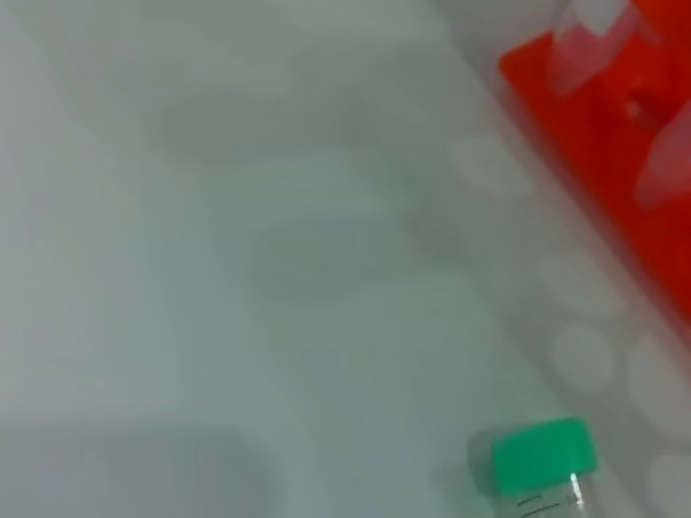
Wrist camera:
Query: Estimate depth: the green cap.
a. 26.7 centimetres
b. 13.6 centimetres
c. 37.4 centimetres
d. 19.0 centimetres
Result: d.
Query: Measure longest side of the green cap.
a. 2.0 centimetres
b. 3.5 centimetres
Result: a.
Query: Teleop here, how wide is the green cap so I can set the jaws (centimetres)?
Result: 1.2 centimetres
